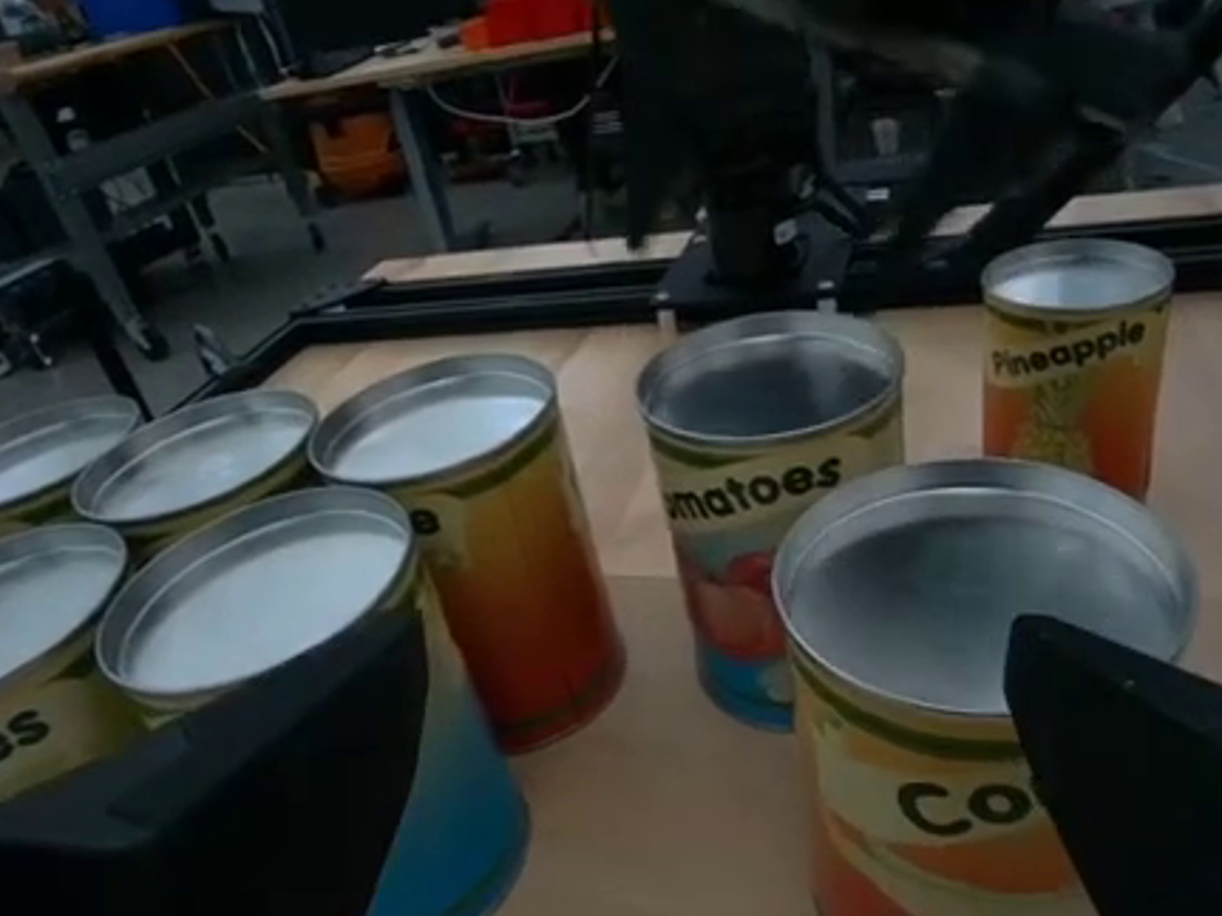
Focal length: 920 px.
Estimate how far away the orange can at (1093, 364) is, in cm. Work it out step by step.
Real size ≈ 6.7 cm
Endpoints: (989, 352), (1161, 373)
Apparent size = √((1161 − 989)² + (373 − 352)²) = 173 px
Distance from the camera = focal length × real size ÷ apparent size = 920 × 6.7 ÷ 173 = 35.6 cm
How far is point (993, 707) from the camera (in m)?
0.136
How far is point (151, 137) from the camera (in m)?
3.203
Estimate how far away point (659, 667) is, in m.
0.295
